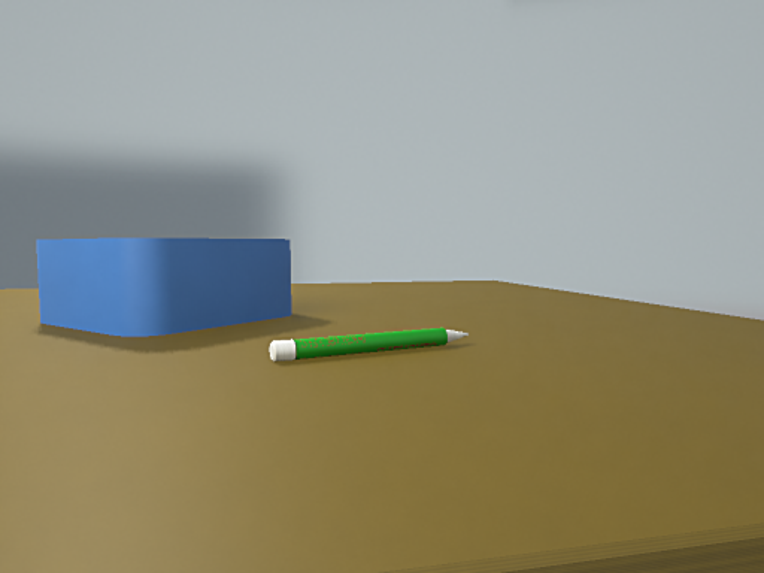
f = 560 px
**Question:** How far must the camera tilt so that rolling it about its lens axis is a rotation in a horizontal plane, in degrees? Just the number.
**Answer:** 86

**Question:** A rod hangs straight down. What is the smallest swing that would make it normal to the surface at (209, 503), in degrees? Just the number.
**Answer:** 0

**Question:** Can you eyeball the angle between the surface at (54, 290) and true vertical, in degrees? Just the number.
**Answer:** 0

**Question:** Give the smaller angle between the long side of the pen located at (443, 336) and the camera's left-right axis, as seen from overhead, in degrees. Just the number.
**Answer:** 26

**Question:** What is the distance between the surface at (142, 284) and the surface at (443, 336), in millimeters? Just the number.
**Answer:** 210

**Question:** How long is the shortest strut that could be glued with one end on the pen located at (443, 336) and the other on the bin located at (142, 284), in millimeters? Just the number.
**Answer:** 128

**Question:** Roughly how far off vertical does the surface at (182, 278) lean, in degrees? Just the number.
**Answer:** 0

